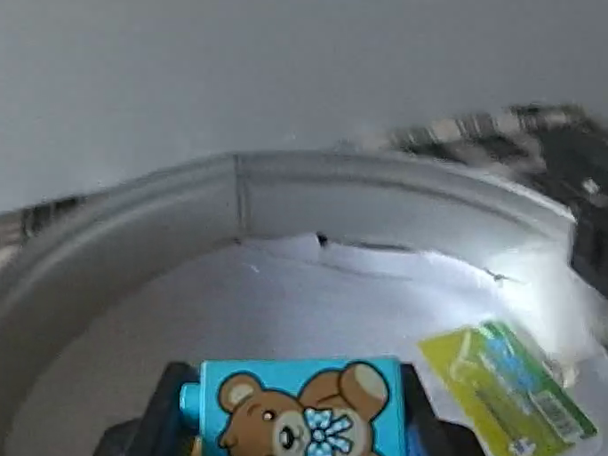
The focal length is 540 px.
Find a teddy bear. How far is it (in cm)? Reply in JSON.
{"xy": [311, 438], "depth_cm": 9.6}
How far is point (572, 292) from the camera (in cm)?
22.9
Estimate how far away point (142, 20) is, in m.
0.309
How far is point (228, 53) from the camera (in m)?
0.344
